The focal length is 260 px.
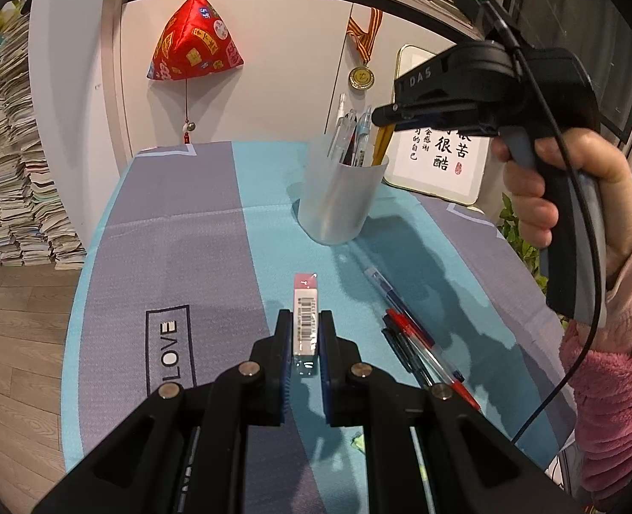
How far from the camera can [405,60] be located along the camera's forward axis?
30.0 centimetres

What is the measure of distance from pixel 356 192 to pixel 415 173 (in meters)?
0.203

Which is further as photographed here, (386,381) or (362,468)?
(362,468)

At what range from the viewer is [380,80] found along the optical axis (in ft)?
1.804

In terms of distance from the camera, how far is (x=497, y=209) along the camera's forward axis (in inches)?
29.73

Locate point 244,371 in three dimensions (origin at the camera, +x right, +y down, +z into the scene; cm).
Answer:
(-2.2, 3.5, 7.3)

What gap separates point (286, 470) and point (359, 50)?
709 millimetres

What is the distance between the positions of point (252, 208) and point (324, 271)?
0.372 ft

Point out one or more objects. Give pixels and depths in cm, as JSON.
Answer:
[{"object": "translucent pen cup", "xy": [341, 200], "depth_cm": 23.0}, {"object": "barcode sleeve", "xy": [305, 315], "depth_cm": 11.9}]

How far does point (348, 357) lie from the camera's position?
8.7cm

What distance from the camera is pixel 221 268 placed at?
0.226 m

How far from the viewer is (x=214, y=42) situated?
1.054 ft

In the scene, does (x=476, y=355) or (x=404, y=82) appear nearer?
(x=404, y=82)

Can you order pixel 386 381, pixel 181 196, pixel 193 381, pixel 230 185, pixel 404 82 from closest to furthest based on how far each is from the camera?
pixel 386 381
pixel 404 82
pixel 193 381
pixel 181 196
pixel 230 185

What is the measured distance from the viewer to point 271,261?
9.59 inches

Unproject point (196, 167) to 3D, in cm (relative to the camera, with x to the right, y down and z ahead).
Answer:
(-16.9, -12.6, 32.8)

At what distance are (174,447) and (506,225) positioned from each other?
71.9cm

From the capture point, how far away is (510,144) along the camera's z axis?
4.18 inches
